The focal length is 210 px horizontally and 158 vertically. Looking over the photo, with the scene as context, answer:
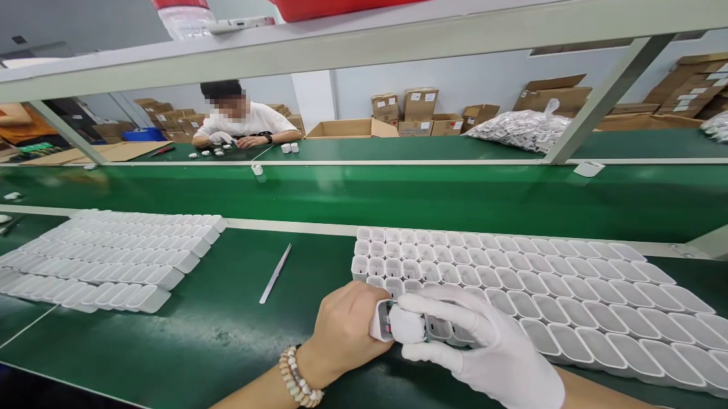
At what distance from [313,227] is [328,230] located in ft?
0.110

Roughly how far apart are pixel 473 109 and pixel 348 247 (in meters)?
3.608

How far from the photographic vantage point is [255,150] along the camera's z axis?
1.095 m

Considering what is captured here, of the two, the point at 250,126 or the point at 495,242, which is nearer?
the point at 495,242

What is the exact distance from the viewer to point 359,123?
4.712ft

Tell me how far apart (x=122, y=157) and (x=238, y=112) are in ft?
3.025

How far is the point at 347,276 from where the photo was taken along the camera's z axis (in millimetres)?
395

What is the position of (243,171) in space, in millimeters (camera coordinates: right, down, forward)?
(-740, -268, 1152)

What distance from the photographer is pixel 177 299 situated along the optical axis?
35.3 cm

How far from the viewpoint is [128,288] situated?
321 millimetres

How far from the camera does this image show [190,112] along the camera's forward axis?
134.74 inches

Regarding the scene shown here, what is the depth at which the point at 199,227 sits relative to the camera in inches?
17.70

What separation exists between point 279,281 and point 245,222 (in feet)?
0.750

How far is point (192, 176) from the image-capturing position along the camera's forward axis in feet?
3.501

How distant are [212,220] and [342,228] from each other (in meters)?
0.335

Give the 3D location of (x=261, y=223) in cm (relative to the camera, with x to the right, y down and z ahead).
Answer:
(-25.3, 6.3, 47.8)

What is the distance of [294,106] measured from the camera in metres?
3.059

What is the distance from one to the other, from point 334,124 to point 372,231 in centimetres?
133.6

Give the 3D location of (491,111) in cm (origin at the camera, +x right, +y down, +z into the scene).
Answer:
(171.2, -169.5, 299.5)
